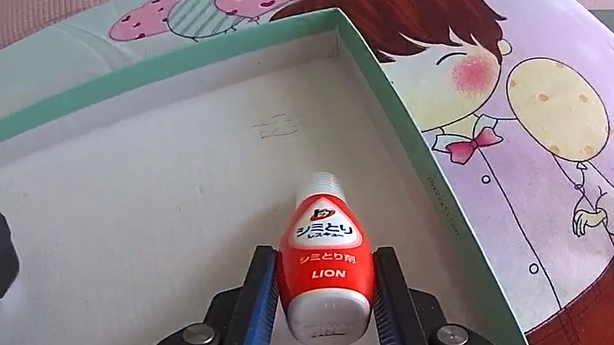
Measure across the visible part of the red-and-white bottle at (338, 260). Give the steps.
Physical span ≈ 2.7 cm
Edges: (277, 260), (373, 260)
Span in pixels = 373 - 277 = 96 px
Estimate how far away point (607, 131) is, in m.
0.169
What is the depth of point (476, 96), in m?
0.190
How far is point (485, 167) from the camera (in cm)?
16.6
